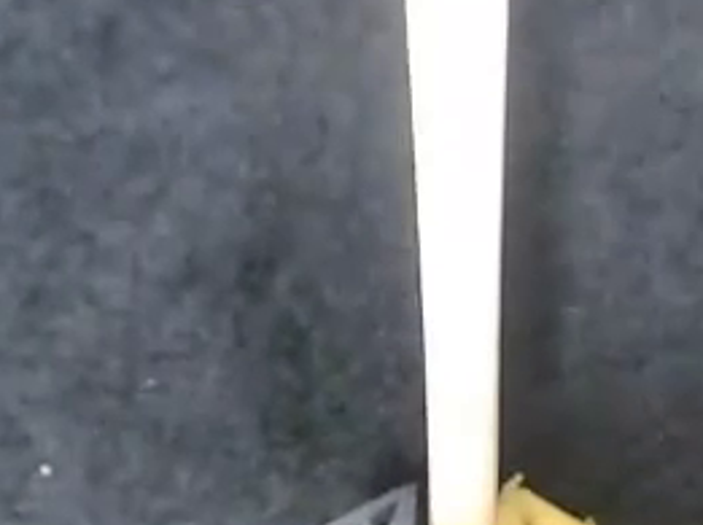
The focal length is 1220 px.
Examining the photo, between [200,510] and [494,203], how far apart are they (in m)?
0.041

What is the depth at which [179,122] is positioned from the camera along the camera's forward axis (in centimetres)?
10.2

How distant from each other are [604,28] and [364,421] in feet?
0.135

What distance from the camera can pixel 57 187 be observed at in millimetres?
106

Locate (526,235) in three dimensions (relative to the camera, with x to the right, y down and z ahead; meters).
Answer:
(0.015, -0.002, 0.103)

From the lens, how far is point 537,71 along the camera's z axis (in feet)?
0.320

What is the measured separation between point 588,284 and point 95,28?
4.5 centimetres

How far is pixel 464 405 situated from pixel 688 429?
0.021 m

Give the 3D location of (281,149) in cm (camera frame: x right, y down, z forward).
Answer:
(-0.6, -0.9, 10.2)

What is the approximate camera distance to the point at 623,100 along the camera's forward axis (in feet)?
0.317

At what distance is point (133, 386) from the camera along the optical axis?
11.3cm

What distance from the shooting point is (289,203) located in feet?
0.340

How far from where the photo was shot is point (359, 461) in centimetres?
11.3

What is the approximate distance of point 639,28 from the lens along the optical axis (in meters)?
0.094

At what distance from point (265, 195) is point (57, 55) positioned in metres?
0.019

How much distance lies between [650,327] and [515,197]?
17mm

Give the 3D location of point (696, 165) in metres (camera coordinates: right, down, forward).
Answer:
(0.028, -0.008, 0.098)

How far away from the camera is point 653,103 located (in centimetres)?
9.6
